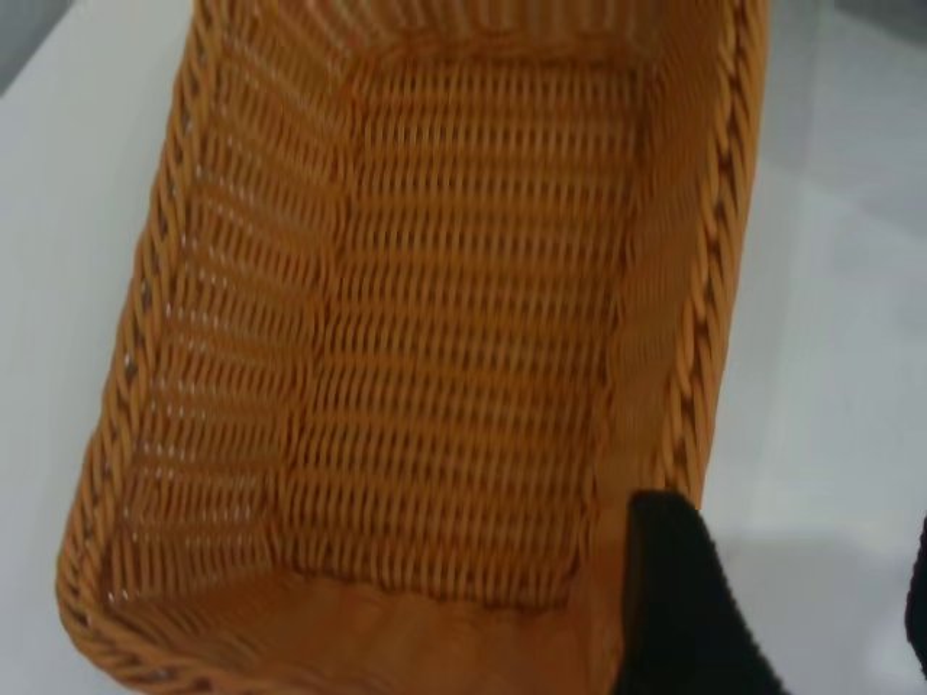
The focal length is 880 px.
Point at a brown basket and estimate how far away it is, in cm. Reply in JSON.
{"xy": [451, 346], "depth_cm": 37.4}
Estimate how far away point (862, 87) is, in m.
0.38
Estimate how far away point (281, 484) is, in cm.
37.1
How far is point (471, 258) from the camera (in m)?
0.38
